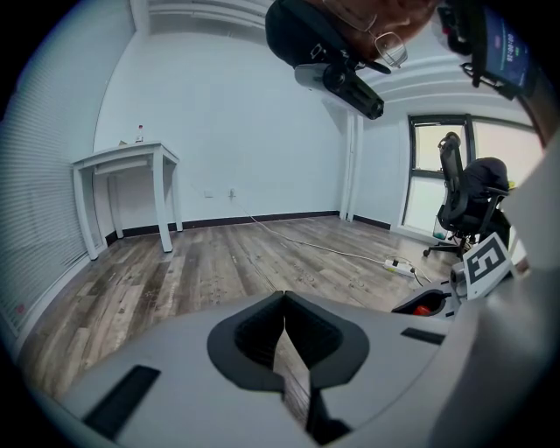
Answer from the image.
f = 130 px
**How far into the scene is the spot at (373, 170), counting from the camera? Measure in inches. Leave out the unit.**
68.6

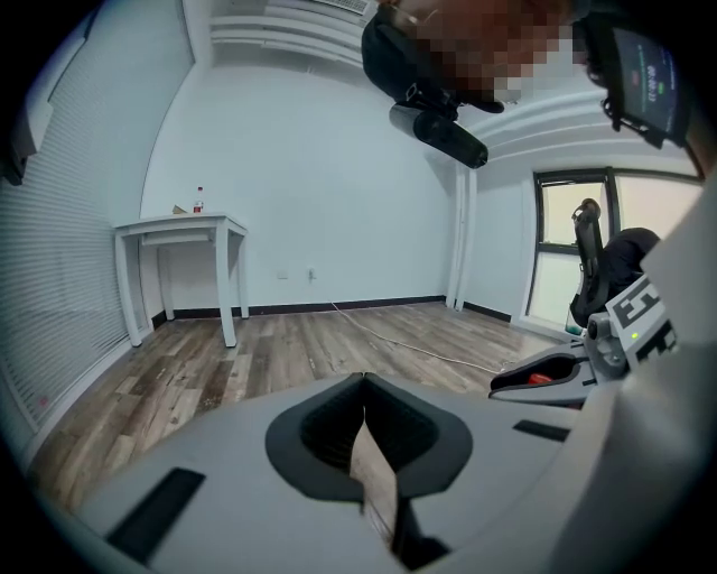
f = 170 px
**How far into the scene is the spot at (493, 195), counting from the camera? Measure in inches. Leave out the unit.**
63.1

